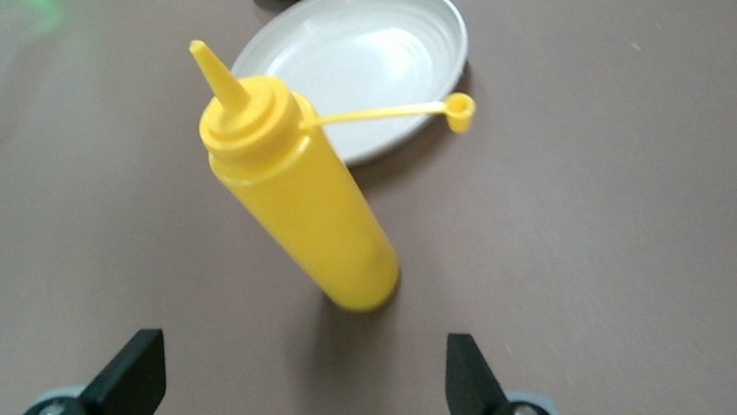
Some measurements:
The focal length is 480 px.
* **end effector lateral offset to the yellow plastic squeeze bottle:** Left: 1.2 cm.
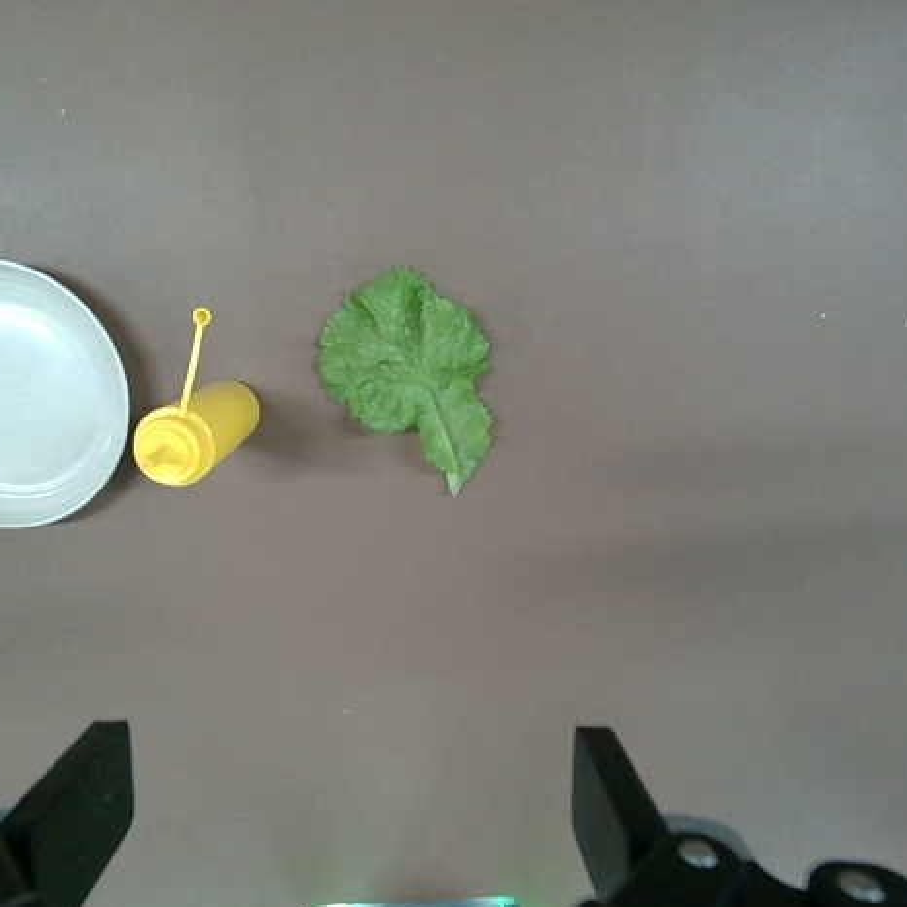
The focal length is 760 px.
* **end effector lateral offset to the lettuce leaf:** Right: 0.9 cm.
